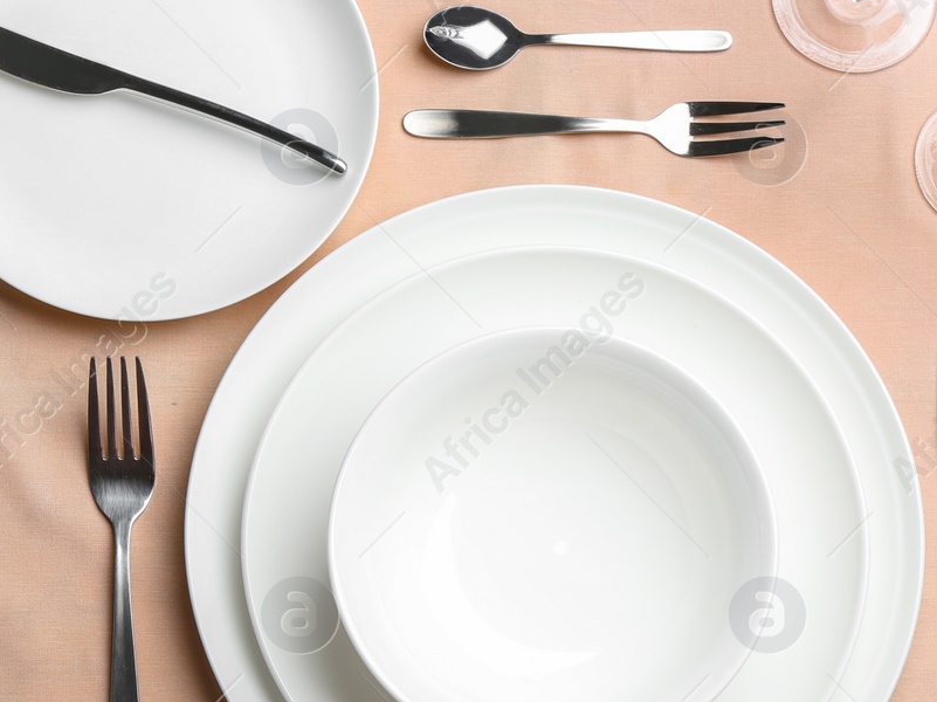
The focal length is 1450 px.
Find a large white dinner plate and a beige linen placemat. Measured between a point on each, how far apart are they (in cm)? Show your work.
Large white dinner plate: at (590, 232), depth ≈ 57.9 cm
Beige linen placemat: at (833, 226), depth ≈ 61.4 cm
Difference across the image ≈ 10.4 cm
Depth difference = 61.4 - 57.9 = 3.5 cm
Straight-line distance = √(difference across the image² + depth difference²) = √(10.4² + 3.5²) = 11.0 cm
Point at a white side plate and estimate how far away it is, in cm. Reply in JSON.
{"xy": [131, 151], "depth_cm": 59.6}
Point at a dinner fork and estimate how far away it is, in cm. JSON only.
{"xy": [119, 507], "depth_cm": 58.9}
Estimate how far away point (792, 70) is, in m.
0.621
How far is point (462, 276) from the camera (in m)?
0.559
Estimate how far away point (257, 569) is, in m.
0.552
